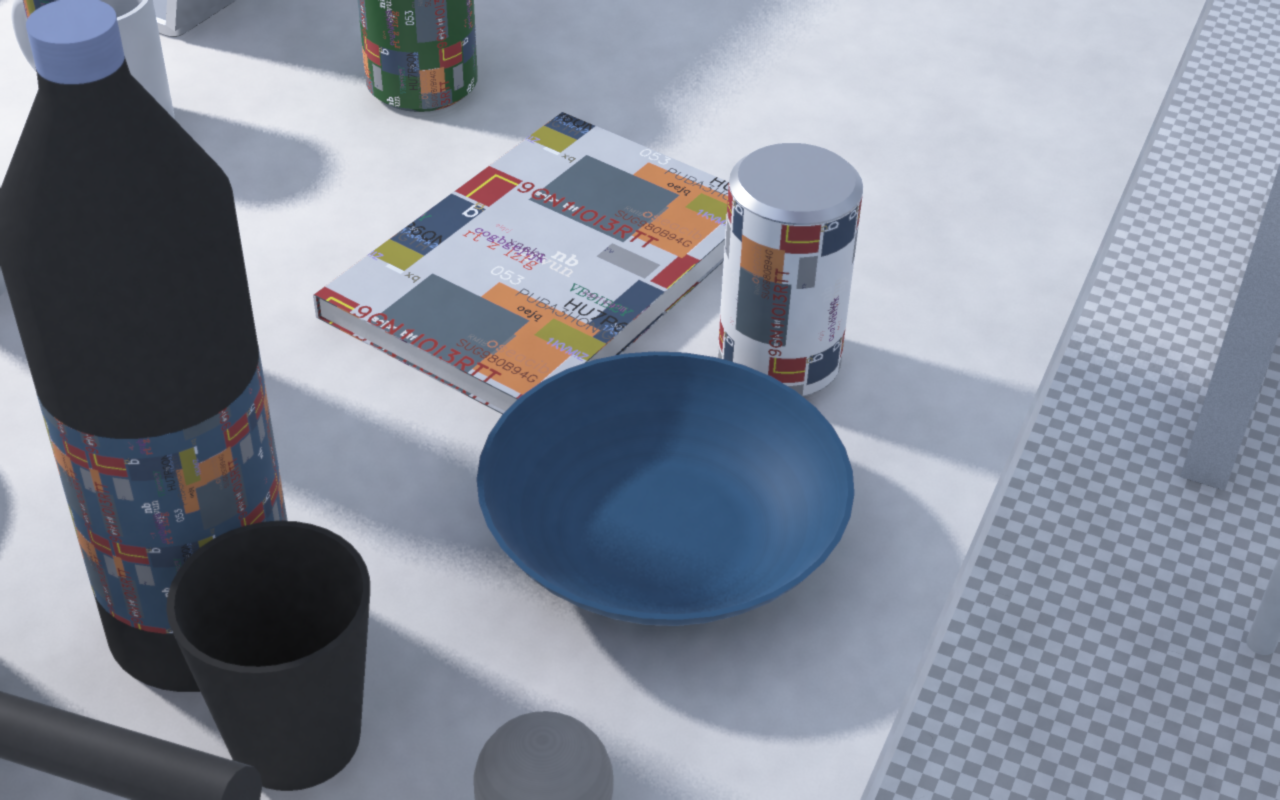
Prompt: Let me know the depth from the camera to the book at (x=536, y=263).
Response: 987mm

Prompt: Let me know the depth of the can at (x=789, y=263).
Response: 868mm

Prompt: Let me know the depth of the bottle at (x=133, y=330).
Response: 646mm

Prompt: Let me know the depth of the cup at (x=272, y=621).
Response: 761mm

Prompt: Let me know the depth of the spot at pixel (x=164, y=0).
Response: 1198mm

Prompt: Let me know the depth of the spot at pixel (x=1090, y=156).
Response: 1104mm

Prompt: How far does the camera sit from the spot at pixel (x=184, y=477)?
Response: 700mm

